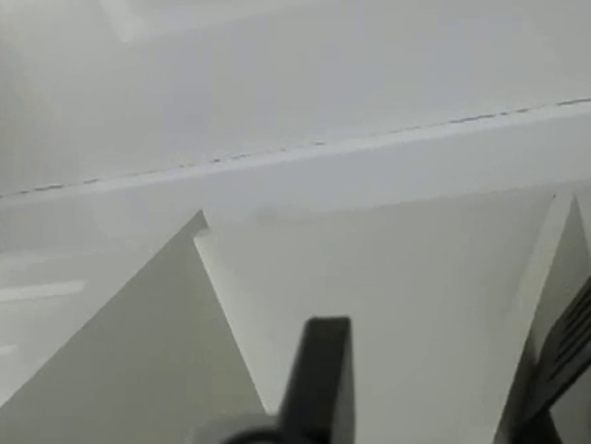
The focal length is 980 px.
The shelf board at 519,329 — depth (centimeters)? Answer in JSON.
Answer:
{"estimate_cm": 41.7}
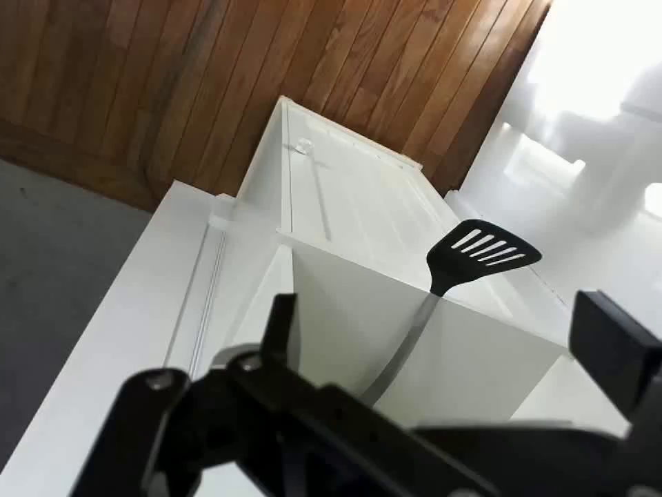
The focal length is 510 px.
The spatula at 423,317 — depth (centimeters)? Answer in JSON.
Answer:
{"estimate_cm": 55.7}
